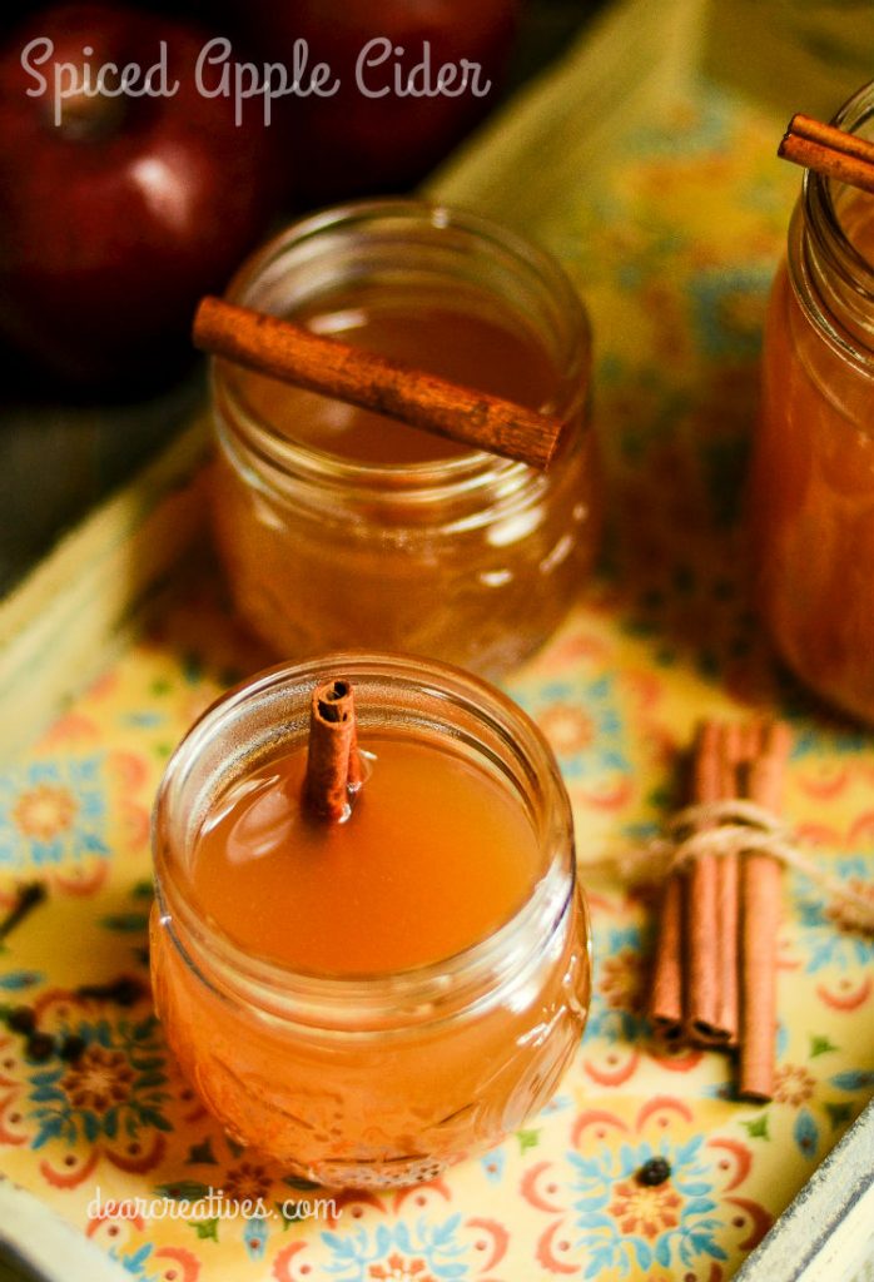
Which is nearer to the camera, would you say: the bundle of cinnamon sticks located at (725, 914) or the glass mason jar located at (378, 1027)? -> the glass mason jar
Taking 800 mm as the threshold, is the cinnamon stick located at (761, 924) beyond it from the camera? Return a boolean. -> false
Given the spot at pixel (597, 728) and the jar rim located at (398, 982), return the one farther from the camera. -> the spot at pixel (597, 728)
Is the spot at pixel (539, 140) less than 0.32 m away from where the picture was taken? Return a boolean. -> false
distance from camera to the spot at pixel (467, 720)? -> about 45 cm
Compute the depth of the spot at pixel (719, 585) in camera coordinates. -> about 54 cm
